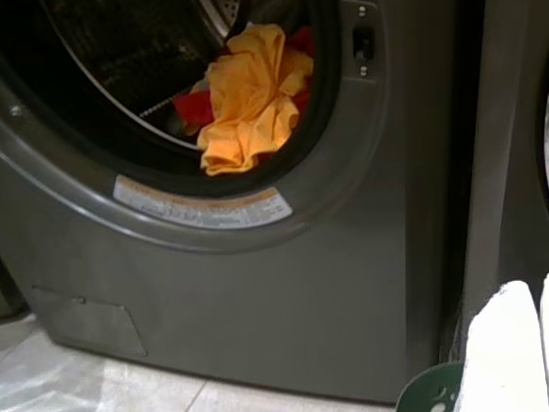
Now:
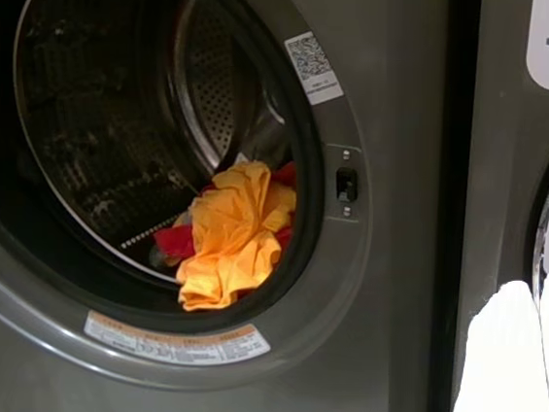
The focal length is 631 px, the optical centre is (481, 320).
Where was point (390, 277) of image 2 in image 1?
[407, 138]
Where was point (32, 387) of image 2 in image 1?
[68, 251]
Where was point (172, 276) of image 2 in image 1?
[193, 143]
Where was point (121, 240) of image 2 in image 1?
[140, 109]
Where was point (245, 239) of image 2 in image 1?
[263, 104]
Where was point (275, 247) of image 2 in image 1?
[293, 111]
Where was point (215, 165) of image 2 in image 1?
[224, 34]
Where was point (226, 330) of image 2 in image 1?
[249, 194]
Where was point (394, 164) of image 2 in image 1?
[411, 19]
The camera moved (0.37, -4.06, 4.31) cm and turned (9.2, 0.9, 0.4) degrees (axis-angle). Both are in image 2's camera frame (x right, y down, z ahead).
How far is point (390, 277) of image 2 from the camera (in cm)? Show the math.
In image 1: (407, 138)
Lens distortion: small
With the camera's turn undone = (407, 138) rotated by (-9.2, -0.9, -0.4) degrees = (399, 244)
Disparity in y = 244 - 277 = -33 px
Pixels from centre = 244 - 320 = -76 px
Depth = (focal length · move down - pixels from centre · move ahead) / disparity = (631 · (-4.06) - (-76) · 4.31) / (-33) = (-2561.86 - (-327.56)) / (-33) = -2234.3 / (-33) = 67.7 cm
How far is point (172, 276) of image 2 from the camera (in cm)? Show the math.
In image 1: (193, 143)
Lens distortion: small
With the camera's turn undone = (193, 143) rotated by (-9.2, -0.9, -0.4) degrees = (189, 250)
Disparity in y = 250 - 276 = -26 px
Pixels from centre = 250 - 320 = -70 px
Depth = (focal length · move down - pixels from centre · move ahead) / disparity = (631 · (-4.06) - (-70) · 4.31) / (-26) = (-2561.86 - (-301.7)) / (-26) = -2260.16 / (-26) = 86.9 cm
